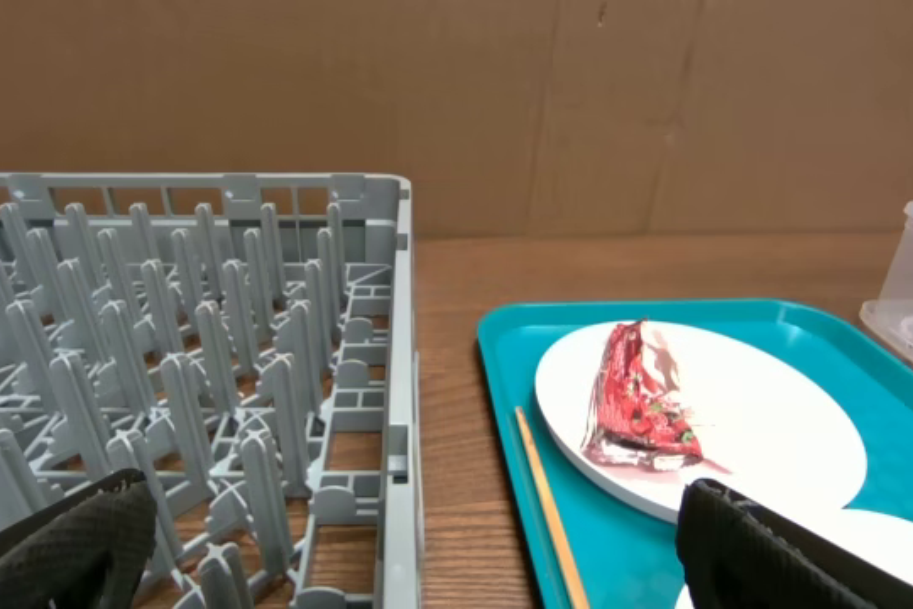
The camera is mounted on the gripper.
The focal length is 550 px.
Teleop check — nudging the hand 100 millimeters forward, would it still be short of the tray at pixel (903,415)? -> Yes.
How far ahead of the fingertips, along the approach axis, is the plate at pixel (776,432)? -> 199 millimeters.
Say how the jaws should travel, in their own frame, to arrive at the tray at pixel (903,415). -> 327 millimeters right / 155 millimeters down / 227 millimeters forward.
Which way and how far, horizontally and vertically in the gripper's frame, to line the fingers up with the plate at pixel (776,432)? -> 222 millimeters right / 147 millimeters down.
